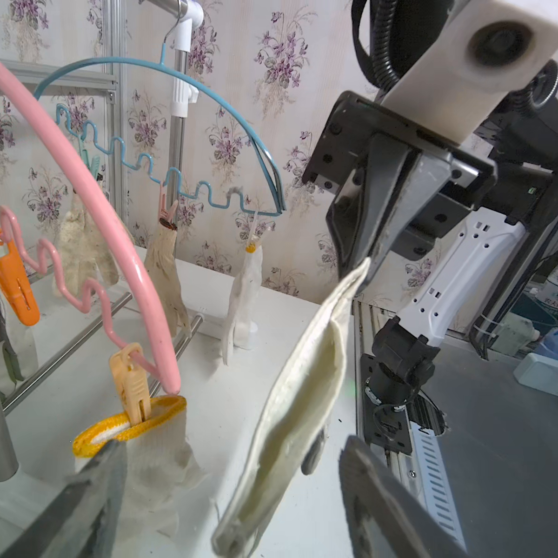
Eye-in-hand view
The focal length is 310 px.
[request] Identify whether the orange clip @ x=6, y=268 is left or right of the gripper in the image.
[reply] Left.
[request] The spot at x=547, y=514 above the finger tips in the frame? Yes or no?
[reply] No.
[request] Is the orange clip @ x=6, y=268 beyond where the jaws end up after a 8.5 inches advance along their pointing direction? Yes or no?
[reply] No.
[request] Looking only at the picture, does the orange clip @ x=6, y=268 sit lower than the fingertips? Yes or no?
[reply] No.
